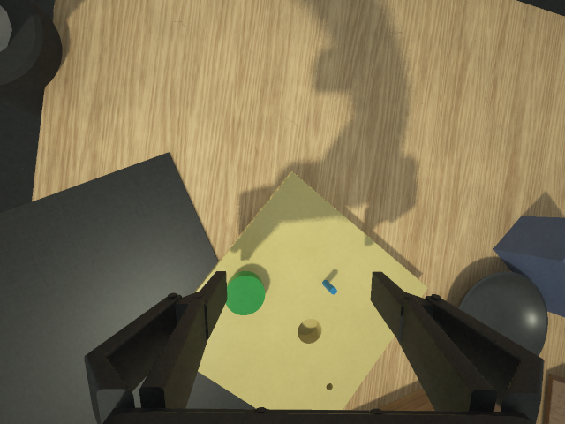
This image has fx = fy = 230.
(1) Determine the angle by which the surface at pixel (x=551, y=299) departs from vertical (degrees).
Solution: 0°
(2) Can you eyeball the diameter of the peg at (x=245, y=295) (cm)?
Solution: 3.5cm
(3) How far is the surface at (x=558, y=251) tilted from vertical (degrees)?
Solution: 0°
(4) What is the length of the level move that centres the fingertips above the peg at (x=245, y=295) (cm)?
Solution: 4.3cm
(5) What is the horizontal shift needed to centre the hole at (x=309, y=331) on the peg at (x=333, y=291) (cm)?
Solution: 4.9cm
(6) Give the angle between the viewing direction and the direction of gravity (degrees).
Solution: 10°
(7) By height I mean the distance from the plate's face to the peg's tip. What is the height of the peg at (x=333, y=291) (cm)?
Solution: 2.2cm
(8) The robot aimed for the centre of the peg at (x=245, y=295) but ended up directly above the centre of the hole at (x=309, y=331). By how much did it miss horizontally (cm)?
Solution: 7.6cm
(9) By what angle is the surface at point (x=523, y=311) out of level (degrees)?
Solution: 36°
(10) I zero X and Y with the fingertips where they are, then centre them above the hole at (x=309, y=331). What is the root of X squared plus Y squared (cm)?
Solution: 6.8cm
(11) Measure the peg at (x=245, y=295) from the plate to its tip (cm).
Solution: 1.4cm
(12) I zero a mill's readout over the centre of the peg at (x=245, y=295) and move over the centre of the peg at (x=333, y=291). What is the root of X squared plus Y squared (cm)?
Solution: 7.8cm
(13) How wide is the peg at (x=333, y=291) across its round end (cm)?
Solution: 0.6cm
